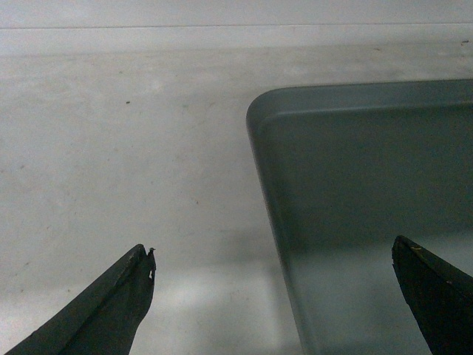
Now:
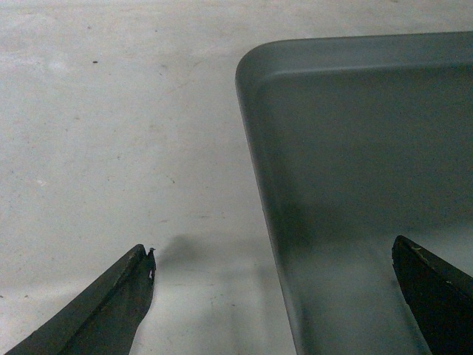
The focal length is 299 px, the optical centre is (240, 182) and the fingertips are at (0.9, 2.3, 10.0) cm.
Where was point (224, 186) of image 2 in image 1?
[238, 207]
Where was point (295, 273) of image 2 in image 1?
[296, 270]
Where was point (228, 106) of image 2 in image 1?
[240, 140]
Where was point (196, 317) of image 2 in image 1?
[218, 309]
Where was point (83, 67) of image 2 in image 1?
[118, 107]
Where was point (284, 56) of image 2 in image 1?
[285, 100]
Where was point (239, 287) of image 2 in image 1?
[252, 285]
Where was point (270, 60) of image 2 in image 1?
[274, 103]
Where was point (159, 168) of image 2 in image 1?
[185, 192]
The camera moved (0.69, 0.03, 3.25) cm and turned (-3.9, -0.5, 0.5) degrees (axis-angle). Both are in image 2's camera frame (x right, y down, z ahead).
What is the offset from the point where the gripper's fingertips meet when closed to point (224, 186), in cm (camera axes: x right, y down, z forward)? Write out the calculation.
Same point in image 1: (238, 207)
Lens distortion: small
Corrected for the turn = (238, 207) rotated by (3.9, 0.5, -0.5) degrees = (241, 187)
Disparity in x = 241 − 224 = 17 px
Pixels from centre = 241 − 240 = 1 px
Depth = (focal length × move right − pixels from centre × move ahead) / disparity = (299 × 0.69 − 1 × 3.25) / 17 = (206.31 − 3.25) / 17 = 203.06 / 17 = 11.9 cm
Right of the camera = (x − centre x) × depth / focal length = (224 − 240) × 11.9 / 299 = -0.6 cm
Down from the camera = (y − centre y) × depth / focal length = (186 − 182) × 11.9 / 299 = 0.2 cm
Offset = (right, down, depth) − fingertips = (-0.6, 0.2, 11.9) − (0.9, 2.3, 10.0) = (-1.5, -2.1, 1.9) cm
Between the fingers? no
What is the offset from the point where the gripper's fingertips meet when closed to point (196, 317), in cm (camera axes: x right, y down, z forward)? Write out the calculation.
Same point in image 1: (218, 309)
Lens distortion: small
Corrected for the turn = (218, 309) rotated by (3.9, 0.5, -0.5) degrees = (222, 286)
Disparity in y = 286 − 317 = -31 px
Pixels from centre = 286 − 182 = 104 px
Depth = (focal length × move down − pixels from centre × move ahead) / disparity = (299 × 0.03 − 104 × 3.25) / (-31) = (8.97 − 338) / (-31) = -329.03 / (-31) = 10.6 cm
Right of the camera = (x − centre x) × depth / focal length = (196 − 240) × 10.6 / 299 = -1.6 cm
Down from the camera = (y − centre y) × depth / focal length = (317 − 182) × 10.6 / 299 = 4.8 cm
Offset = (right, down, depth) − fingertips = (-1.6, 4.8, 10.6) − (0.9, 2.3, 10.0) = (-2.5, 2.5, 0.6) cm
Between the fingers? no
